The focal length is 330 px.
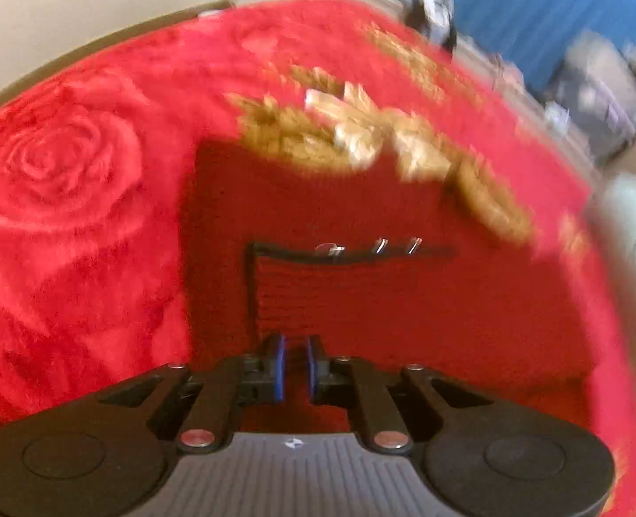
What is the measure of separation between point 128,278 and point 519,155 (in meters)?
0.86

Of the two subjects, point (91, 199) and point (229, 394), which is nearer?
point (229, 394)

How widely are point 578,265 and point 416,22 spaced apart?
1.51m

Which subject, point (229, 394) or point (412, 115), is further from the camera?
point (412, 115)

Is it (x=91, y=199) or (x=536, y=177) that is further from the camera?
(x=536, y=177)

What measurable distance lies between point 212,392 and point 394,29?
1.18m

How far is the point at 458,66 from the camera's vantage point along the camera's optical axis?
100.6 cm

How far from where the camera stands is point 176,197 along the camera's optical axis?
209 millimetres

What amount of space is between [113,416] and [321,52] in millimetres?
562

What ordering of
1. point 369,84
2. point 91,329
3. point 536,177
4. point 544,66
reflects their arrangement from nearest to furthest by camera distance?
1. point 91,329
2. point 369,84
3. point 536,177
4. point 544,66

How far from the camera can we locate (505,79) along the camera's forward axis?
1.45 meters

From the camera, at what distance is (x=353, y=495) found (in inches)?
1.77

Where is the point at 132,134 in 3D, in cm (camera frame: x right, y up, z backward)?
(-14.5, 9.9, -21.8)

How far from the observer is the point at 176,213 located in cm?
20.2

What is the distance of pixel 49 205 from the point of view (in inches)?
6.31

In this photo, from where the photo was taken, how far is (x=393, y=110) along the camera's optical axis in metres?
0.45

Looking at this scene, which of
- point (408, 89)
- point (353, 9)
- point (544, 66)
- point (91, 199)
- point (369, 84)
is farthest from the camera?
point (544, 66)

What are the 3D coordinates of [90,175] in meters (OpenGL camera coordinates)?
(-0.157, 0.059, -0.185)

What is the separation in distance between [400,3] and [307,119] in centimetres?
168.9

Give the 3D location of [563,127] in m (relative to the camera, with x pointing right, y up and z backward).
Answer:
(1.515, 0.795, -1.474)

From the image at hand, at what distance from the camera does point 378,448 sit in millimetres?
57

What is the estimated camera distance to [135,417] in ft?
0.20

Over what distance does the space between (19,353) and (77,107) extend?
216mm
